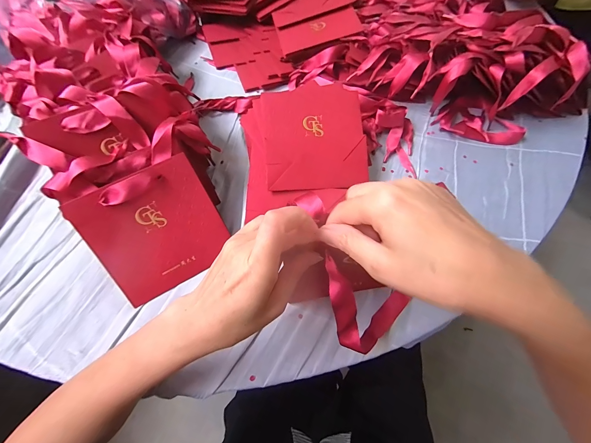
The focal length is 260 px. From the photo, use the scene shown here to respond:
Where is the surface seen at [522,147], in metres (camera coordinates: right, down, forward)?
(0.365, -0.119, 0.421)

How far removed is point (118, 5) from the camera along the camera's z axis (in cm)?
41.2

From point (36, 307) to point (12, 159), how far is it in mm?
225

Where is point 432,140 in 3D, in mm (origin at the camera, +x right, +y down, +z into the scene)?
(223, -133, 429)

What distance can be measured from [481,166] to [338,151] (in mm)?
233

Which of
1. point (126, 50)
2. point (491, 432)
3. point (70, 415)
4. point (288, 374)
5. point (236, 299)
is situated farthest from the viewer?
point (491, 432)

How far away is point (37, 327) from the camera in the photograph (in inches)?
12.10

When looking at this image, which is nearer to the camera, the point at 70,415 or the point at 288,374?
the point at 70,415

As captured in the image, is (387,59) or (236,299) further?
(387,59)

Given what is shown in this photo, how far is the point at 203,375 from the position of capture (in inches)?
11.24

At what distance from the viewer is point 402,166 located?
40.7 cm

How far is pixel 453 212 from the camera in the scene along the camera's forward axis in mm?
150

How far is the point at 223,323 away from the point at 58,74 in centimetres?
36.4

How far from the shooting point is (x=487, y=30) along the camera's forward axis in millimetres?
410

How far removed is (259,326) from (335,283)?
71 mm

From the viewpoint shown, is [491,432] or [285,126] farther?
[491,432]

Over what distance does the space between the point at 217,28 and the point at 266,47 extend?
0.139m

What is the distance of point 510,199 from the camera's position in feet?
1.252

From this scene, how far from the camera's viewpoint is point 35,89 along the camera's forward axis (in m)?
0.319

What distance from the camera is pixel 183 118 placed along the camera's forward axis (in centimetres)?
32.2

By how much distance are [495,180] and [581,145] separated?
173 millimetres

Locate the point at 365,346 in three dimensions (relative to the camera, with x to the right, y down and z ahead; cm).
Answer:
(6.9, 12.4, 26.0)

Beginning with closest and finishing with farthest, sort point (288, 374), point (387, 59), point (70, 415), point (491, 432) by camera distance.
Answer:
point (70, 415) → point (288, 374) → point (387, 59) → point (491, 432)
